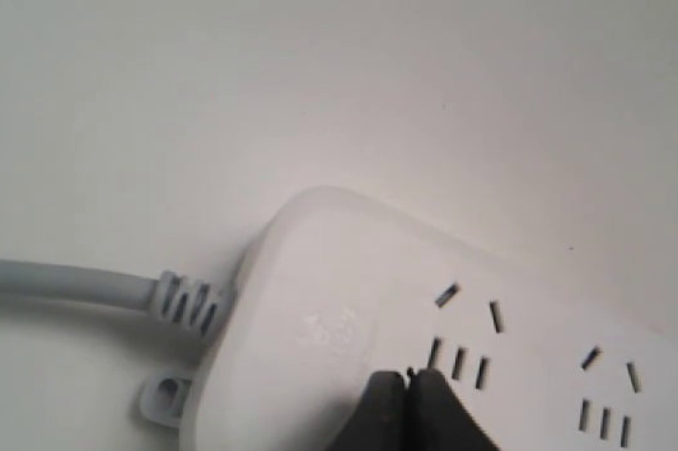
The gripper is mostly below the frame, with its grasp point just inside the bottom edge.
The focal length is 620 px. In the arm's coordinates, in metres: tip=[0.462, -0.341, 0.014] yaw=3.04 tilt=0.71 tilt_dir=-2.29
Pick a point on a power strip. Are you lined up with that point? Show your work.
Power strip: at (313, 319)
Where the gripper would land if lowered vertically: (326, 433)
Offset right in the picture ≈ -0.013 m
Offset up in the picture ≈ 0.025 m
Picture right, in the arm's axes = (cos(yaw), sin(yaw)) = (cos(3.04), sin(3.04)) = (-0.995, 0.101)
Picture up, in the arm's axes = (-sin(yaw), cos(yaw)) = (-0.101, -0.995)
Move = offset right * picture right + offset up * picture up = -0.013 * (-0.995, 0.101) + 0.025 * (-0.101, -0.995) = (0.010, -0.026) m
Goal = tip + move = (0.462, -0.341) + (0.010, -0.026) = (0.472, -0.367) m
Length of the move = sqrt(0.010^2 + (-0.026)^2) = 0.028 m
Lined up (within 0.02 m)? 0.028 >= 0.02, so no
